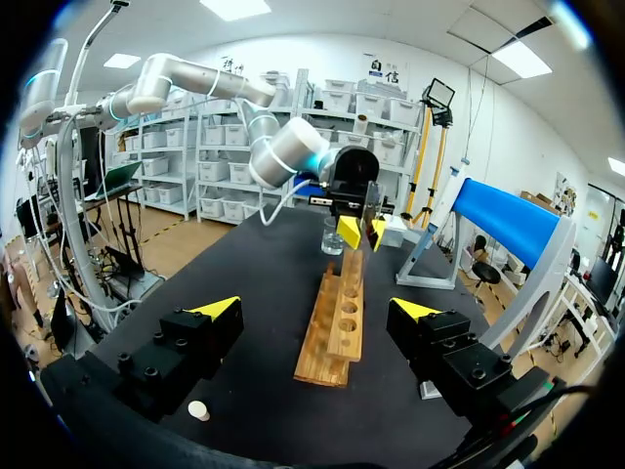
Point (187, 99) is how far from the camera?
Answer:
1.75 m
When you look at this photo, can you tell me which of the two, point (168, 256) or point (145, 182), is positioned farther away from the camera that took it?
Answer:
point (145, 182)
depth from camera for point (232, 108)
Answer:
1.80 m
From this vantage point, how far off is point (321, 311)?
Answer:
0.32 m
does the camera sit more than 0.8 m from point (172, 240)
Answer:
yes
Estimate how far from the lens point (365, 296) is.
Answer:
0.39 m
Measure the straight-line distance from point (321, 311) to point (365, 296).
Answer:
0.11 m
